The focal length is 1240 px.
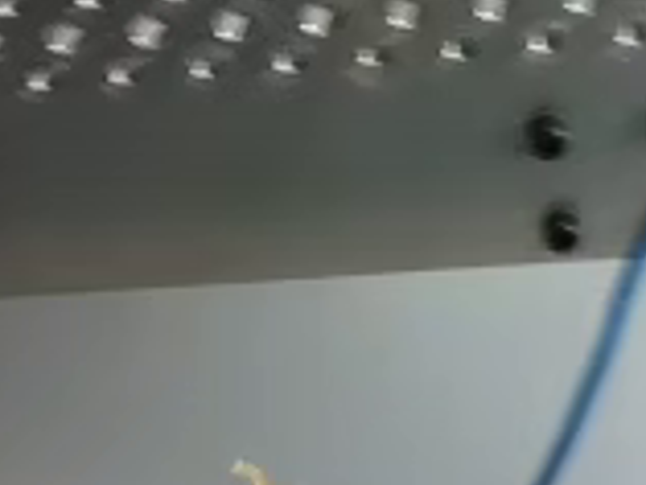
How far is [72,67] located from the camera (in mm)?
314

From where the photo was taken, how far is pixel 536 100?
0.971 ft

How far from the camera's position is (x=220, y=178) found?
12.94 inches

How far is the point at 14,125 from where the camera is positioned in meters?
0.328

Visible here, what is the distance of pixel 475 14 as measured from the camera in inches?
11.17

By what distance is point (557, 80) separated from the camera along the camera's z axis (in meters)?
0.291

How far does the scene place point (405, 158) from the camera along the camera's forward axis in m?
0.314

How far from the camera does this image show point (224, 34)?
0.985 feet

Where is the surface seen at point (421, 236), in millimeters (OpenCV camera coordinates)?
(26, -2, 330)

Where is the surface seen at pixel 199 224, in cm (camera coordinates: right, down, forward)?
(-3.2, -0.5, 34.0)

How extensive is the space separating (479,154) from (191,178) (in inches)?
2.94

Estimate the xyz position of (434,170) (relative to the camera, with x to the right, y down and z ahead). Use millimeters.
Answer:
(28, -18, 315)

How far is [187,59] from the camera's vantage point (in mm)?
306
